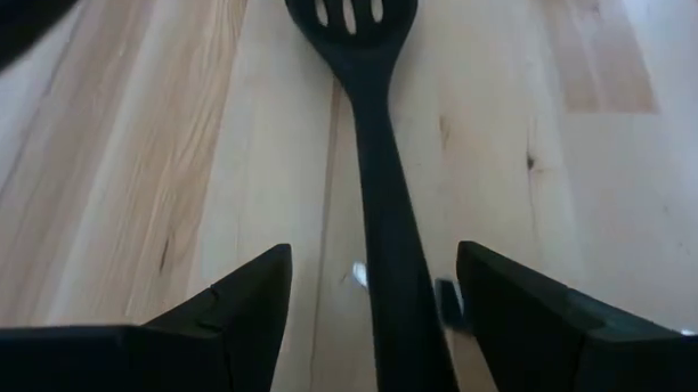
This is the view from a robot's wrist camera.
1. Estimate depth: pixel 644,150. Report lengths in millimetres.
145
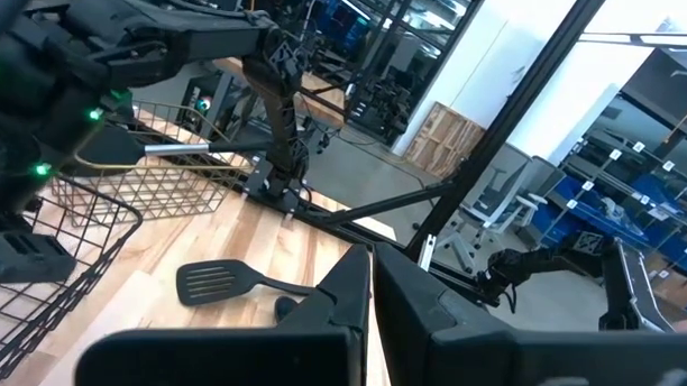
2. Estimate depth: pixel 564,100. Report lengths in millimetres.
3837
